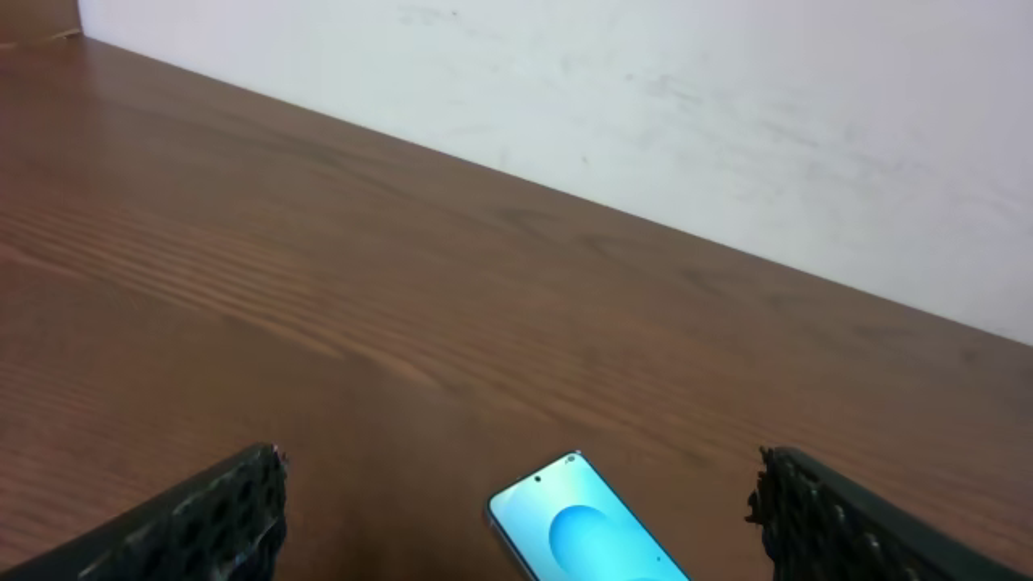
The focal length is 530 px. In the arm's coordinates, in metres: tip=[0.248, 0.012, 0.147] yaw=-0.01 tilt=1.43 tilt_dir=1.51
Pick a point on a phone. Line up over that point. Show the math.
Phone: at (575, 538)
Going straight down, the gripper lands: below the picture
Offset right in the picture ≈ 0.073 m
Offset up in the picture ≈ 0.082 m
Picture right, in the arm's axes = (cos(yaw), sin(yaw)) = (cos(-0.01), sin(-0.01)) = (1.000, -0.010)
Picture up, in the arm's axes = (-sin(yaw), cos(yaw)) = (0.010, 1.000)
Move = offset right · picture right + offset up · picture up = 0.073 · (1.000, -0.010) + 0.082 · (0.010, 1.000) = (0.074, 0.081) m
Target = tip + move = (0.248, 0.012) + (0.074, 0.081) = (0.322, 0.093) m
Length of the move = √(0.074² + 0.081²) = 0.110 m
Already lined up (within 0.02 m)? 0.110 ≥ 0.02, so no
